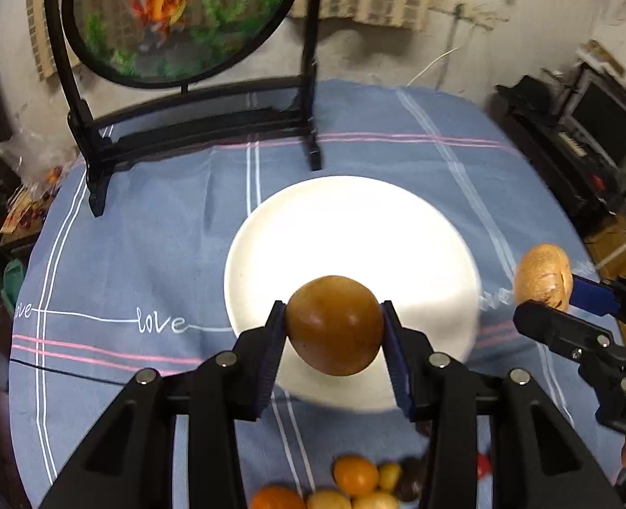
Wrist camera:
what is distance of the surface at <331, 466> to the camera
Report lengths in centimetres. Return JSON.
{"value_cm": 19.0}

Is the surface at <245, 365> nearer to the point the photo was taken from than the surface at <371, 409>? Return JSON.
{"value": true}

What's the depth of the surface at <218, 266> in this frame? Report lengths in centimetres. Return JSON.
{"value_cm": 28.6}

